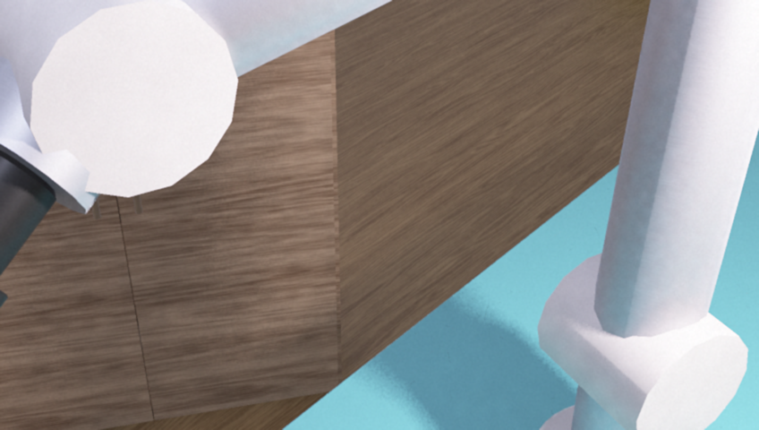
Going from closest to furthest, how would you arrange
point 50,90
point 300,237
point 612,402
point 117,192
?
point 50,90
point 117,192
point 612,402
point 300,237

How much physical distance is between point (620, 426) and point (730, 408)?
0.21 metres

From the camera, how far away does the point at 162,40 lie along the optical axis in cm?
47.6

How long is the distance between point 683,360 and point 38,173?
42.5cm

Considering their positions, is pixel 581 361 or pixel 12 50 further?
pixel 581 361

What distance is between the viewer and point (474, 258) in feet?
7.21

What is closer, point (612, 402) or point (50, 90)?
point (50, 90)

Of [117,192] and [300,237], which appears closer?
[117,192]

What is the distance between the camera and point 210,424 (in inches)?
70.79

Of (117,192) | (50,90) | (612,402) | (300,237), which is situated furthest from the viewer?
(300,237)

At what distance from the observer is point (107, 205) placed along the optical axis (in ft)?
5.05

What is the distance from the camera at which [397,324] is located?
2.02 meters

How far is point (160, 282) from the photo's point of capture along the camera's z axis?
1.64 metres

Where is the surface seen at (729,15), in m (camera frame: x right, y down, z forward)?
(0.192, -0.109, 0.563)

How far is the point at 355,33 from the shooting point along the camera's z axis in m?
3.13

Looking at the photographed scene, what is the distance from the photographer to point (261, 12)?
1.614 ft

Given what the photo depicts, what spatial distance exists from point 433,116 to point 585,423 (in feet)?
6.50

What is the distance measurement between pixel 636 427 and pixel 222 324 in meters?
1.11

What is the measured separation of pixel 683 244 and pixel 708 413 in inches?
6.10

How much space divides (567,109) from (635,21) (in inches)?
25.26

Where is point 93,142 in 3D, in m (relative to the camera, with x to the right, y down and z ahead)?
(-0.135, -0.034, 0.485)

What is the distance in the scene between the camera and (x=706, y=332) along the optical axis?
26.98 inches

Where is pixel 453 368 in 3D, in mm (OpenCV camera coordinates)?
(68, 141, 946)
